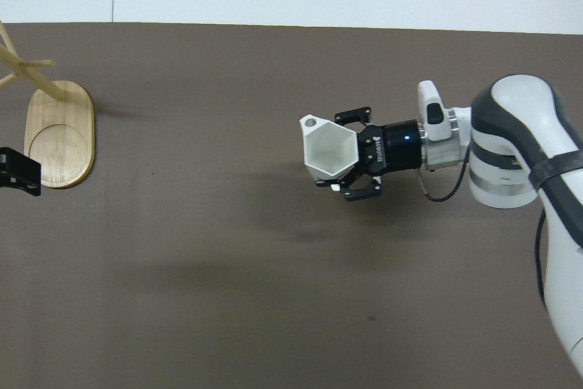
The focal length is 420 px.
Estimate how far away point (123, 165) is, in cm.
85.4
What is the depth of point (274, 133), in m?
0.870
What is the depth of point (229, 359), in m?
0.830
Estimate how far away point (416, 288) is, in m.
0.843
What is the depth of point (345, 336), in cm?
83.6
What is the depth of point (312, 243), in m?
0.850
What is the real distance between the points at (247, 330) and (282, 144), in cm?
37.9
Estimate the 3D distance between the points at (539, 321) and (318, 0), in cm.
79.2
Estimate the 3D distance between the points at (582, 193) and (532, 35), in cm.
63.5
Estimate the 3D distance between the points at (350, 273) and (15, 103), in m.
0.768
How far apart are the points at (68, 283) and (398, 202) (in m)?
0.676
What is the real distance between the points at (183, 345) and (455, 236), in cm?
58.2
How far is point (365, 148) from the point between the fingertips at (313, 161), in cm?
8.5
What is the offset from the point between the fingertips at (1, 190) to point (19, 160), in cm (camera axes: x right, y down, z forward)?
8.2, -2.5, -9.2
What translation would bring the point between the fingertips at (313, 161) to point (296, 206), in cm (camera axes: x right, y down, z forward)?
-2.8, 6.9, 15.4
